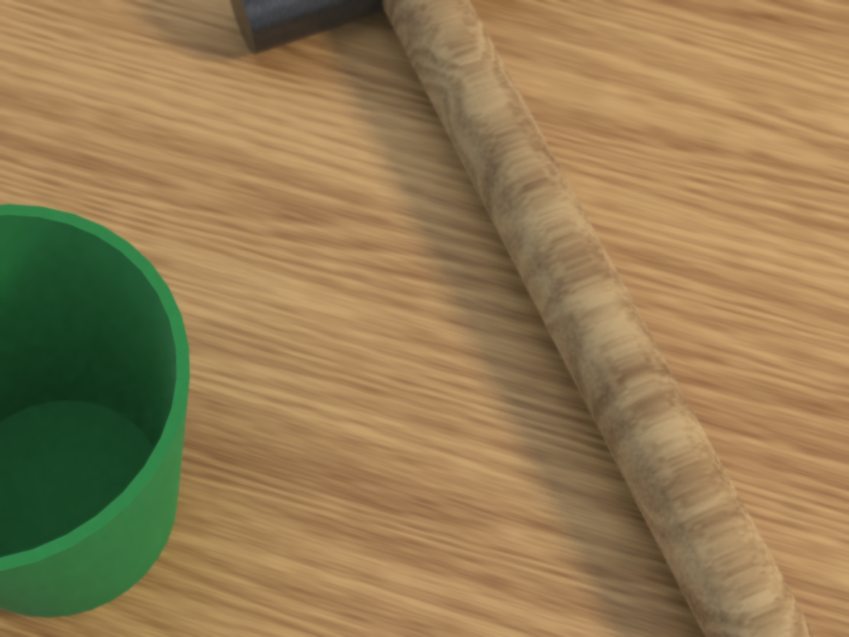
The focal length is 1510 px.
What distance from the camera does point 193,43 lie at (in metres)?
0.480

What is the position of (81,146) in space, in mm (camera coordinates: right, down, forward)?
(-105, -53, 462)

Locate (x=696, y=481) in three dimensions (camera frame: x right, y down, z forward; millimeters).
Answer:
(70, 42, 389)

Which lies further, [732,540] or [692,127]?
[692,127]

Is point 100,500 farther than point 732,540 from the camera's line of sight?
Yes

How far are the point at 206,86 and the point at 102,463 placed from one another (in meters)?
0.130

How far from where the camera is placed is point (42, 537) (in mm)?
402

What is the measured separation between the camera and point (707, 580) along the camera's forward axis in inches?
14.98

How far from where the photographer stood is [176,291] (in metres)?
0.440

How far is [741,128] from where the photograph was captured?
0.469 metres

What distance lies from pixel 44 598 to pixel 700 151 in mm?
236

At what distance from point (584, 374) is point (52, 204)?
16.9 centimetres

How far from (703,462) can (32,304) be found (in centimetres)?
17.8

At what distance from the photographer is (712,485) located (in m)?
0.389

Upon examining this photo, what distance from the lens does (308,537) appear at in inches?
16.04

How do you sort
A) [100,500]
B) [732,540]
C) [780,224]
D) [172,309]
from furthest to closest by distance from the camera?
[780,224], [100,500], [732,540], [172,309]

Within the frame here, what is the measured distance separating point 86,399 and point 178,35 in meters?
0.130

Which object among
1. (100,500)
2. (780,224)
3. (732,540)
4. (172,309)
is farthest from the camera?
(780,224)

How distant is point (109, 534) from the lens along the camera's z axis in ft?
1.088

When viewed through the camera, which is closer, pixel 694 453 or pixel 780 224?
pixel 694 453

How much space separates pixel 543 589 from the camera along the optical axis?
15.82 inches

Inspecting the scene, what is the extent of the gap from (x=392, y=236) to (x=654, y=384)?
0.095m

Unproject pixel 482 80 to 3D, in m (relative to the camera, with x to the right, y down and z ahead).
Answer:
(0.017, -0.070, 0.445)
